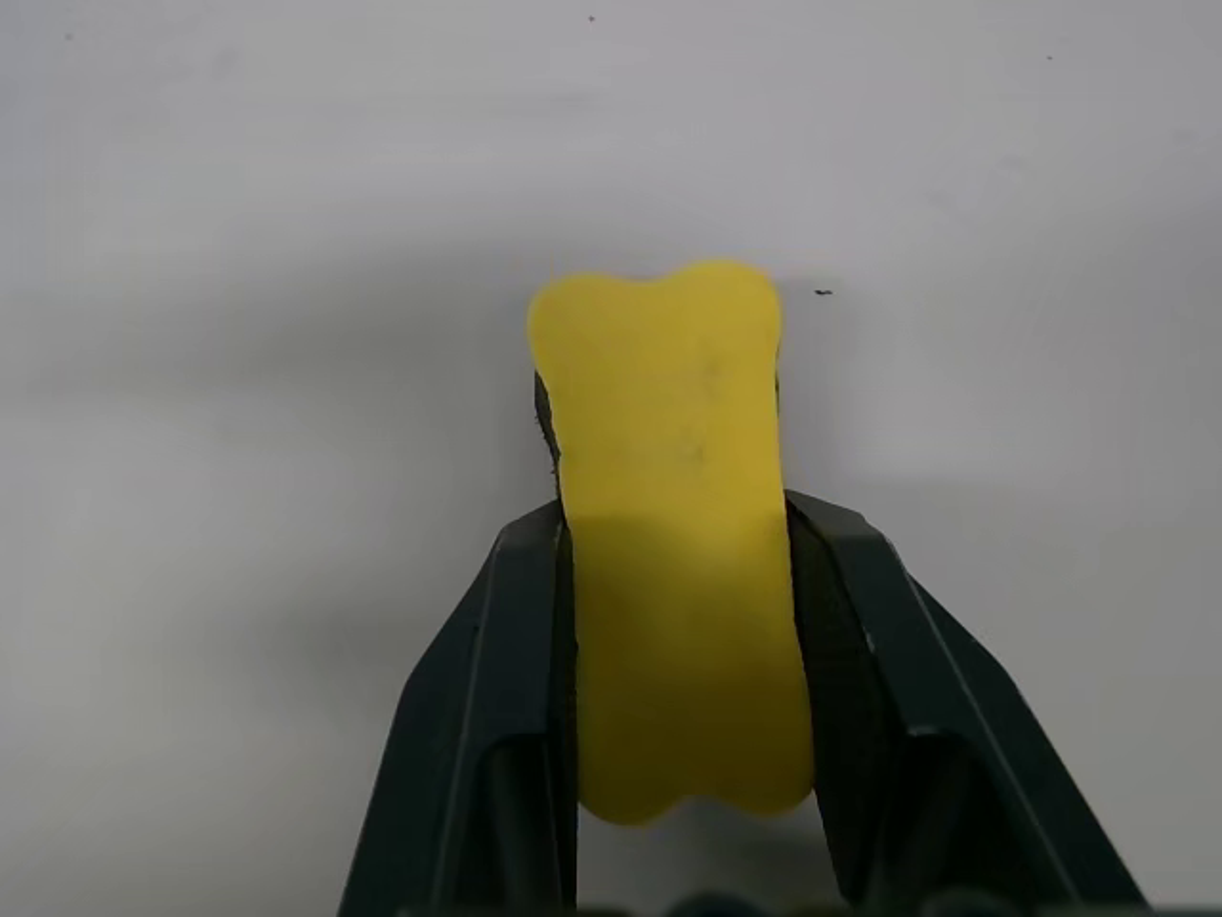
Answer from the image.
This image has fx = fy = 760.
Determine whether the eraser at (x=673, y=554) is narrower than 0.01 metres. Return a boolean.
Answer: false
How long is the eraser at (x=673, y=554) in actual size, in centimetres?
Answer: about 5.9 centimetres
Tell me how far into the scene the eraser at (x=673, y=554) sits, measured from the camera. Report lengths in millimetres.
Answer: about 84 millimetres
